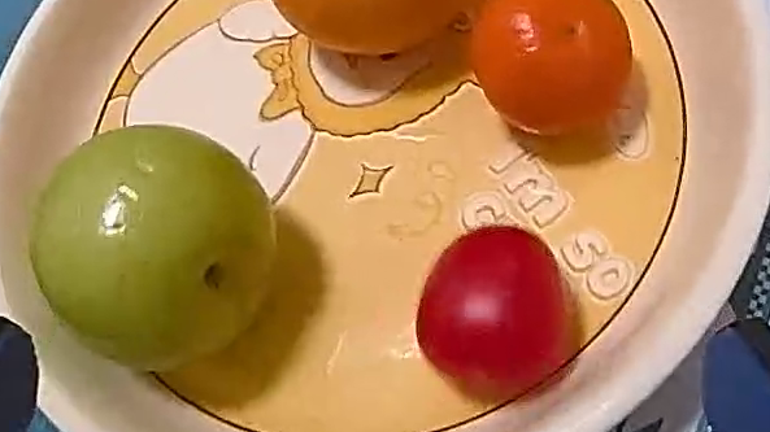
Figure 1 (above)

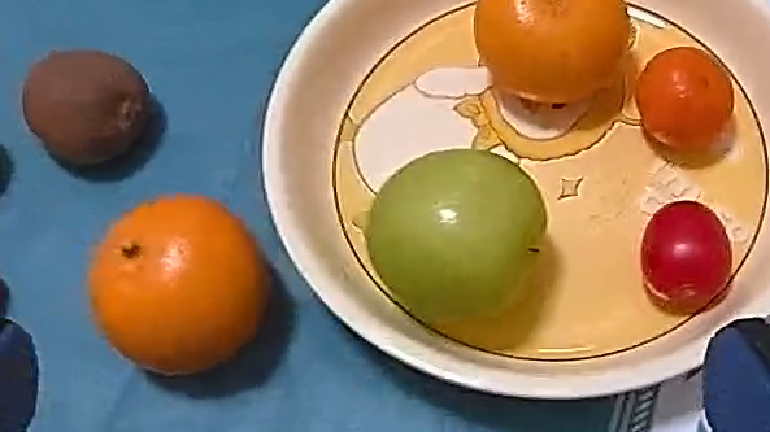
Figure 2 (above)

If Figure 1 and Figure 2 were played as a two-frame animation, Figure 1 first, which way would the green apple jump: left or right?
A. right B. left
A
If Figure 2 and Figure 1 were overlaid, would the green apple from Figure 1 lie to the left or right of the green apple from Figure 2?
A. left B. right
A
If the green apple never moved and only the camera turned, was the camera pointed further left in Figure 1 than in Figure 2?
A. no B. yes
A
